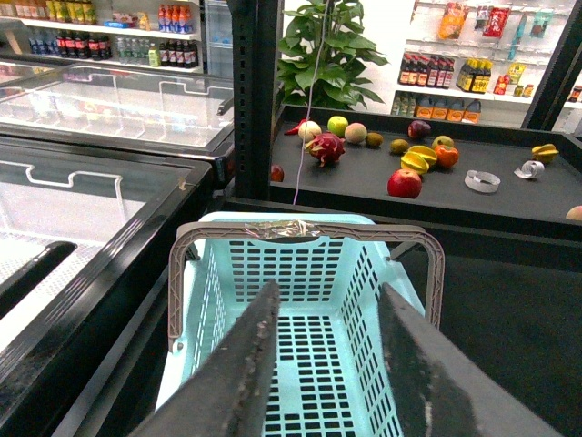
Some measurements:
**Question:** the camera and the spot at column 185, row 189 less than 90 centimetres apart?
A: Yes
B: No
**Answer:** A

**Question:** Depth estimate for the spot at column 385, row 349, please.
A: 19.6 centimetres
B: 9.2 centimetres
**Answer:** B

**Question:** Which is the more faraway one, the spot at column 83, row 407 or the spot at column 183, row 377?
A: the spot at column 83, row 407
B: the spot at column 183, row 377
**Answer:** A

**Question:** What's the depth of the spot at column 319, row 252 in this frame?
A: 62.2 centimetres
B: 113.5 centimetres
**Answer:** A

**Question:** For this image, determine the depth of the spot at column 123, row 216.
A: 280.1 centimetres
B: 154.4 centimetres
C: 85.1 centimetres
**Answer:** C

